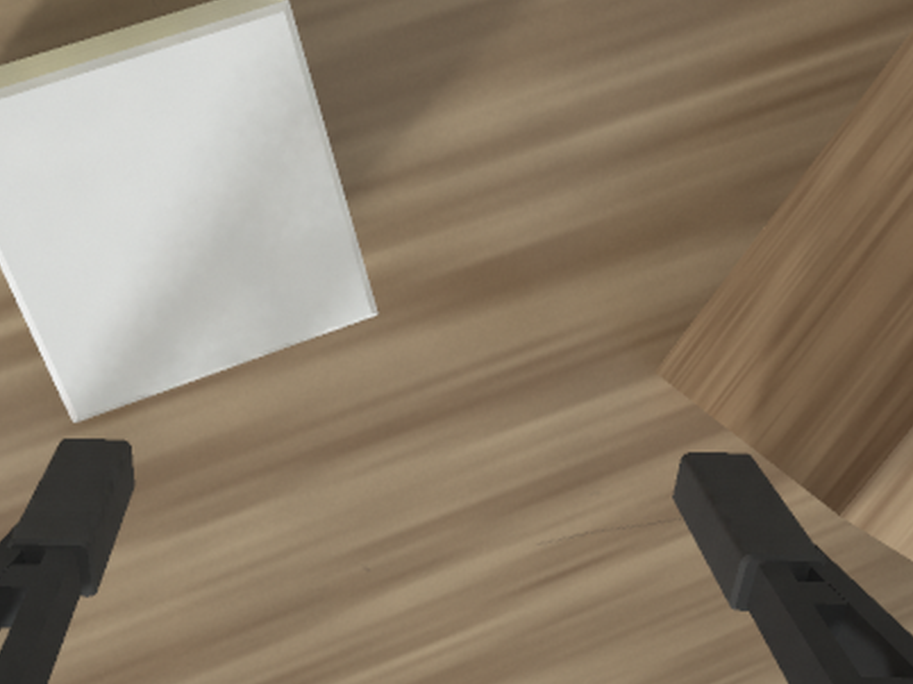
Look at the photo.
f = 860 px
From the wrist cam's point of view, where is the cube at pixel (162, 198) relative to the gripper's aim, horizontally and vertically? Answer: About 2.6 centimeters left and 4.6 centimeters up.
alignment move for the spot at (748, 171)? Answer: You'd go 5.6 centimeters right and 3.2 centimeters up.
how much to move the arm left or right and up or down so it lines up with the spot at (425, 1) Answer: Just 0.3 centimeters right and 6.0 centimeters up.
